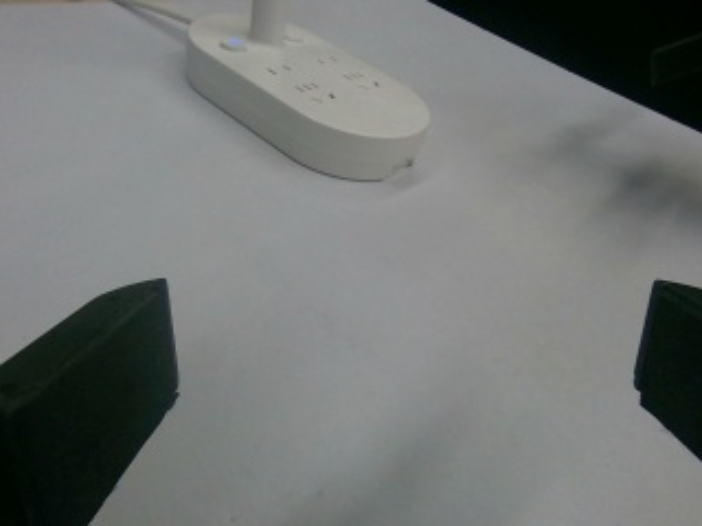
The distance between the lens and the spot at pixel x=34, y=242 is 20 centimetres.
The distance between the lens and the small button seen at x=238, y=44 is 30 centimetres.
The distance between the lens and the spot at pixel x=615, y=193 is 35 centimetres.
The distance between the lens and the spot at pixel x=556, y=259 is 27 centimetres.
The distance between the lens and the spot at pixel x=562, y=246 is 28 centimetres.
